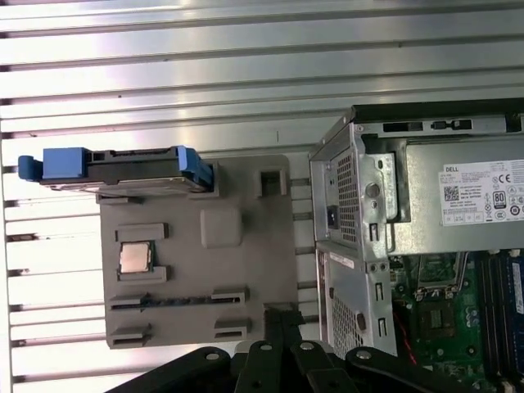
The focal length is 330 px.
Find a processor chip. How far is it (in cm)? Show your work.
Position in the image: (135, 256)
Edges: (119, 257), (151, 257)
Span in the image = 151 - 119 = 32 px
Real span ≈ 3.5 cm
Depth = focal length · real span / span in the image = 330 · 3.5 / 32 = 36.1 cm
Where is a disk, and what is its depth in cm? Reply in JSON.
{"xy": [124, 168], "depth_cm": 22.3}
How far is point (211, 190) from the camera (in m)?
0.337
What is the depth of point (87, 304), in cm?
37.1
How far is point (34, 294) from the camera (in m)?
0.371
